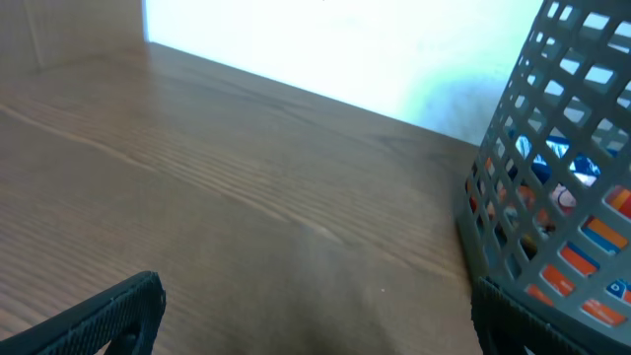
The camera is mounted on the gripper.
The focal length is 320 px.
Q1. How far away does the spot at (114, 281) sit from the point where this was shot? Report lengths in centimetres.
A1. It's about 25.0 centimetres away.

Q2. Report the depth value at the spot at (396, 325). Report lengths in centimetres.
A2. That's 26.9 centimetres.

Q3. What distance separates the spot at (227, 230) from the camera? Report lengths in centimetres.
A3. 31.4 centimetres from the camera.

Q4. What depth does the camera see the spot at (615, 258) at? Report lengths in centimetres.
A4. 17.7 centimetres, roughly.

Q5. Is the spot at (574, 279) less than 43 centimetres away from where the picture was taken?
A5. yes

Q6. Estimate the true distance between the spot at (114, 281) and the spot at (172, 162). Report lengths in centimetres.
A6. ~16.4 centimetres

